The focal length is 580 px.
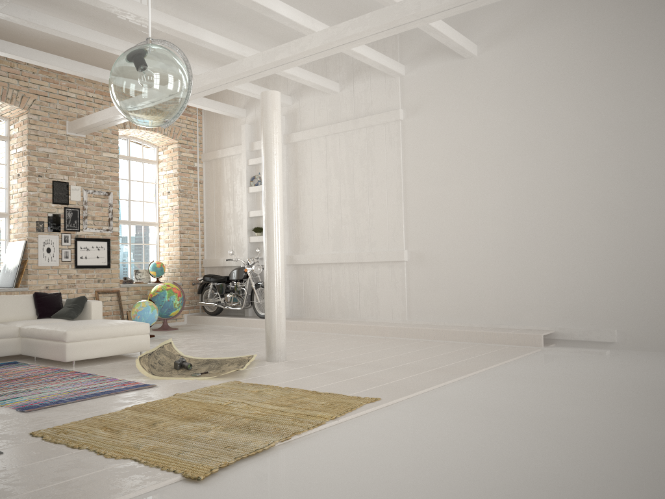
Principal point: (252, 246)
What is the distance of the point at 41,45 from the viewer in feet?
31.0

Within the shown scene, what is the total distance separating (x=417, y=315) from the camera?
8.97m

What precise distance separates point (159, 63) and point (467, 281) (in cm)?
648

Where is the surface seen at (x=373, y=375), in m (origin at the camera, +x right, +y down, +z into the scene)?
(1.16, 1.24, 5.59)

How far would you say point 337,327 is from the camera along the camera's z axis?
927cm

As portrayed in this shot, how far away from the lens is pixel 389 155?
368 inches

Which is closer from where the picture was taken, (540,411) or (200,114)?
(540,411)

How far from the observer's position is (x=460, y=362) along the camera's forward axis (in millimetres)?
6277

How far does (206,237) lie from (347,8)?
5582mm

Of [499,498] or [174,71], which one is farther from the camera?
[174,71]

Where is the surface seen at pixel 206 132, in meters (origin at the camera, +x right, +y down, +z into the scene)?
(-0.99, -2.41, 12.30)

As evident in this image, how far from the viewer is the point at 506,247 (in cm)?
809

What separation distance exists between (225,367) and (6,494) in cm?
353

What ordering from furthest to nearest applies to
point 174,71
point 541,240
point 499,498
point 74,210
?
point 74,210 > point 541,240 > point 174,71 > point 499,498

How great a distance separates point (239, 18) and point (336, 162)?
2916mm

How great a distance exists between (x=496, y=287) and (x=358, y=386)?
13.4 feet

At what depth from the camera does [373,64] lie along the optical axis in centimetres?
868

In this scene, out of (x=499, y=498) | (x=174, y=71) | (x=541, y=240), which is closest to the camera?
(x=499, y=498)

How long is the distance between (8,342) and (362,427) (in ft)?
15.7

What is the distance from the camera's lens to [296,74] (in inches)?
360

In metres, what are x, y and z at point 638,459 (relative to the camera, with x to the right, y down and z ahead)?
(2.05, 1.13, 3.07)

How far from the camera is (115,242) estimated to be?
10596 millimetres

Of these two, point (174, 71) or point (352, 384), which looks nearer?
point (174, 71)
